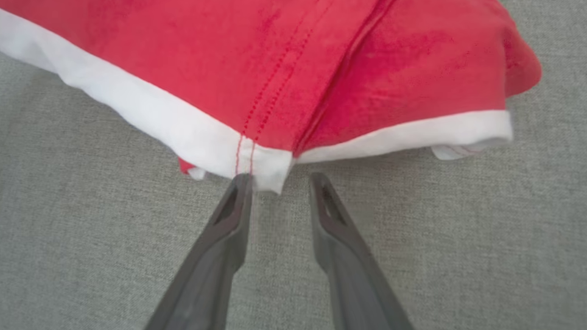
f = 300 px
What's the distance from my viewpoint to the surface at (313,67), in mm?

I'd say 86 millimeters.

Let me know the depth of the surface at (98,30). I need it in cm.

Close to 10.8 centimeters.

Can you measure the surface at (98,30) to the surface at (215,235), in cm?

9.5 centimeters or so.

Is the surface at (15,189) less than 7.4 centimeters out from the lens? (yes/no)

no

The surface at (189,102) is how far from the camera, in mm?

Close to 97 millimeters.

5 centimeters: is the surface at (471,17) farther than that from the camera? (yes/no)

yes

